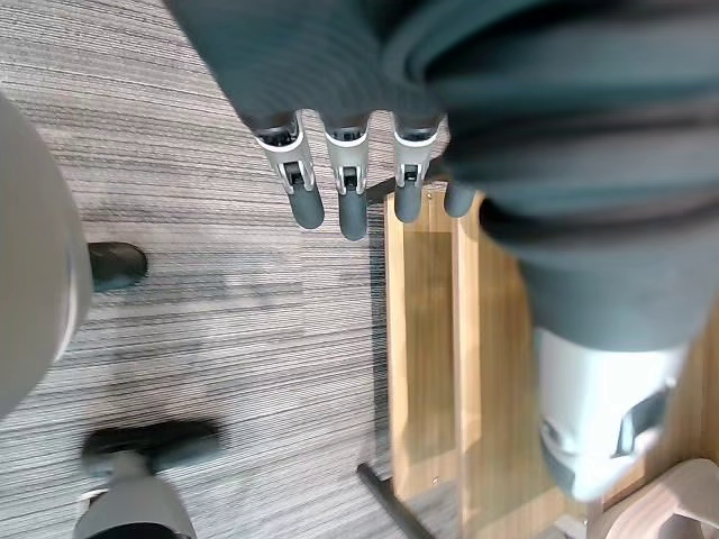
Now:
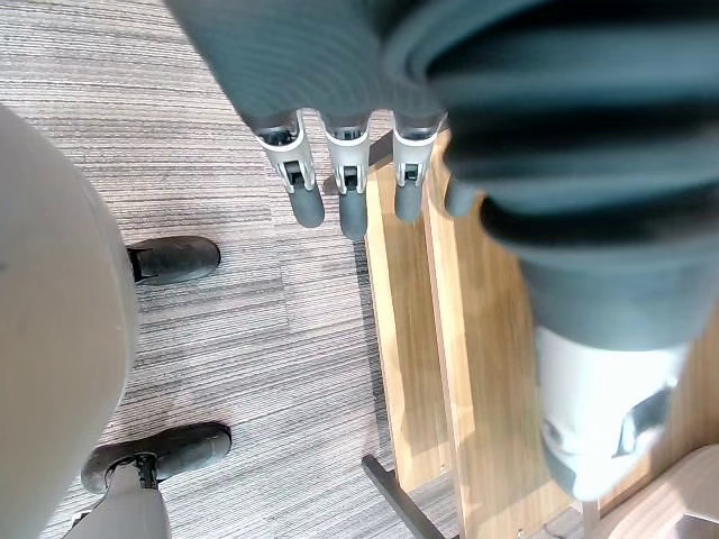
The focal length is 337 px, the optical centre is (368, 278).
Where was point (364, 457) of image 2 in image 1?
[359, 465]
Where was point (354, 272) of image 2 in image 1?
[370, 283]
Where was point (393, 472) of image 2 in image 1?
[388, 481]
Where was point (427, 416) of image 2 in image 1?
[427, 426]
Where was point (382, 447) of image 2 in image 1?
[378, 456]
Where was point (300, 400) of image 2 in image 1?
[306, 402]
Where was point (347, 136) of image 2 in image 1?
on the gripper
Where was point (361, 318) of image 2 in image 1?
[372, 327]
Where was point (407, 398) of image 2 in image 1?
[410, 407]
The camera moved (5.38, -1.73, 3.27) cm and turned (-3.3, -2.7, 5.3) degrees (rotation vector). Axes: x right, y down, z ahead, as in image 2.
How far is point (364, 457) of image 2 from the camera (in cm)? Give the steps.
Match in image 1: (359, 465)
Lens distortion: small
Without the rotation = (359, 465) rotated by (3.3, 2.7, -5.3) degrees = (391, 440)
Disparity in x = 391 - 364 = 27 px
Pixels from centre = 391 - 368 = 23 px
Depth = (focal length * move right - pixels from centre * move ahead) / disparity = (337 * 5.38 - 23 * 3.27) / 27 = (1813.06 - 75.21) / 27 = 1737.85 / 27 = 64.4 cm
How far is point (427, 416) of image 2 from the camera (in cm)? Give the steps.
Match in image 1: (427, 426)
Lens distortion: small
Without the rotation = (427, 426) rotated by (3.3, 2.7, -5.3) degrees = (454, 398)
Disparity in x = 454 - 427 = 27 px
Pixels from centre = 454 - 368 = 86 px
Depth = (focal length * move right - pixels from centre * move ahead) / disparity = (337 * 5.38 - 86 * 3.27) / 27 = (1813.06 - 281.22) / 27 = 1531.84 / 27 = 56.7 cm
